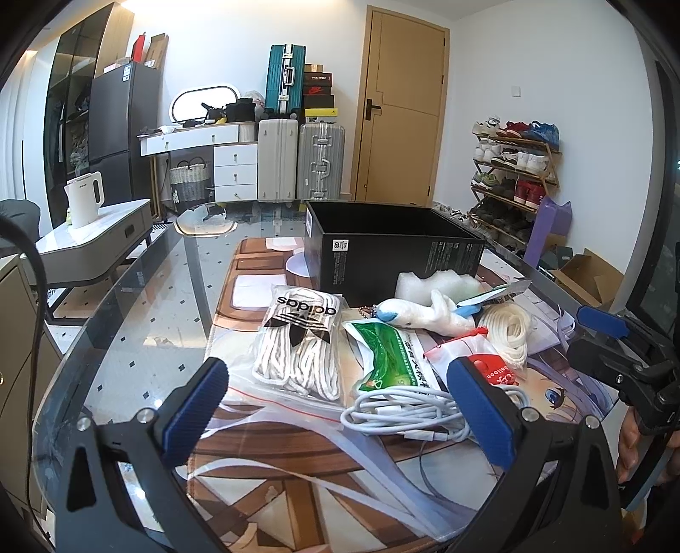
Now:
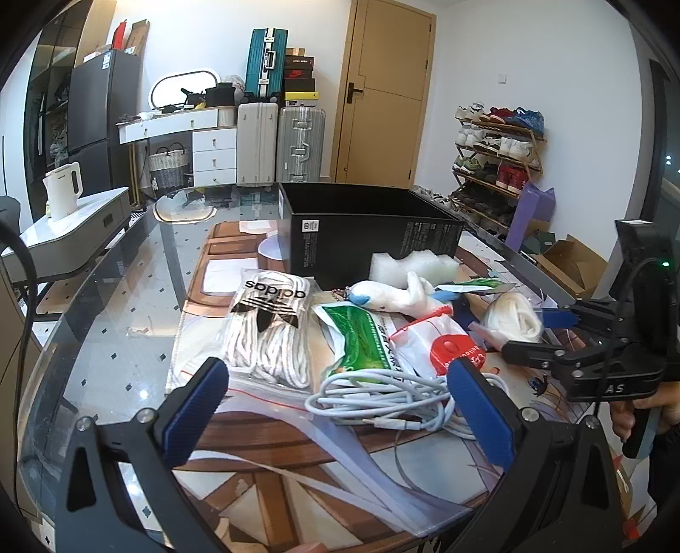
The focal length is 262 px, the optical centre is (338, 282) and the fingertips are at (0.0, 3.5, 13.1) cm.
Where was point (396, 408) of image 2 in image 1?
[428, 423]
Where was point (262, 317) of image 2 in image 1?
[294, 332]
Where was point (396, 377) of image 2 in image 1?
[423, 392]
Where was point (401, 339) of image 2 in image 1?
[434, 356]
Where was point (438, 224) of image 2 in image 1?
[461, 243]
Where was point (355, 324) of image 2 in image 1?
[383, 340]
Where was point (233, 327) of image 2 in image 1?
[266, 341]
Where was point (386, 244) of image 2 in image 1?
[412, 263]
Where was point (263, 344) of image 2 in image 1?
[296, 358]
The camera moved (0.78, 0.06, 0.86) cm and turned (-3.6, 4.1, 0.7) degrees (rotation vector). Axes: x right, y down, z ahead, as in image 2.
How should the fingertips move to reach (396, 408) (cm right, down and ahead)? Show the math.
Match in image 1: (428, 423)
Lens distortion: too large to triangulate
Depth ≈ 12.1 cm
Right of the camera ≈ 3.0 cm
Down from the camera ≈ 6.4 cm
From the fingertips = (right, down, depth) - fingertips = (3.0, 6.4, 12.1) - (0.0, 3.5, 13.1) = (3.0, 2.9, -1.0) cm
Would the fingertips close on that exact spot? no
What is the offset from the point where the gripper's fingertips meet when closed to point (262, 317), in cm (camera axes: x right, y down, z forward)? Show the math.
Match in image 1: (294, 332)
Lens distortion: too large to triangulate
Depth ≈ 16.4 cm
Right of the camera ≈ -5.0 cm
Down from the camera ≈ 2.3 cm
From the fingertips = (right, down, depth) - fingertips = (-5.0, 2.3, 16.4) - (0.0, 3.5, 13.1) = (-5.0, -1.2, 3.3) cm
Would the fingertips close on that exact spot? no
